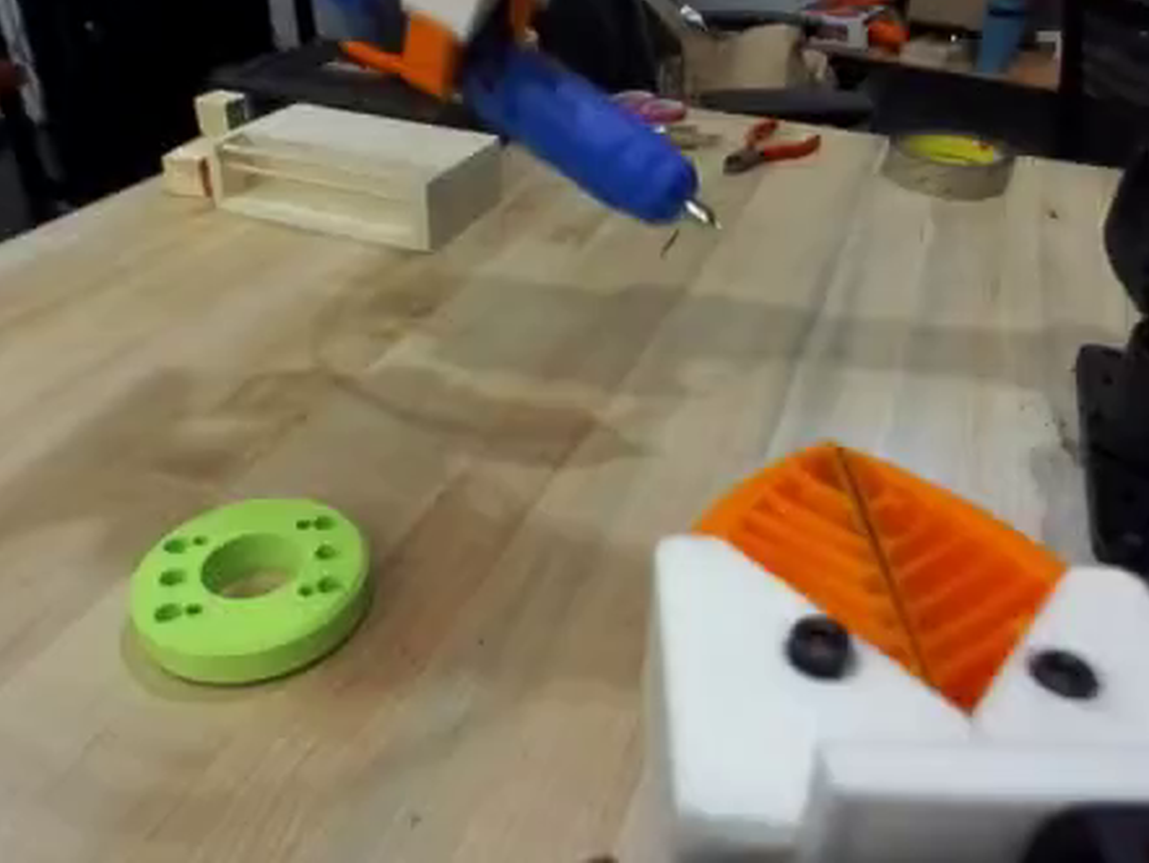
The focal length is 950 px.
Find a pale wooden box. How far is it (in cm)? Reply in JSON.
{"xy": [373, 178], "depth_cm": 66.7}
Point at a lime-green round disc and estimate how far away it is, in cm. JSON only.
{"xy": [250, 578], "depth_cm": 38.6}
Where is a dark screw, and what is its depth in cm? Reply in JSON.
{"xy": [817, 640], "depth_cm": 11.6}
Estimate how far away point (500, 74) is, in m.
0.418
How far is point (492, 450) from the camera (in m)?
0.472
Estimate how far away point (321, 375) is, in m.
0.524
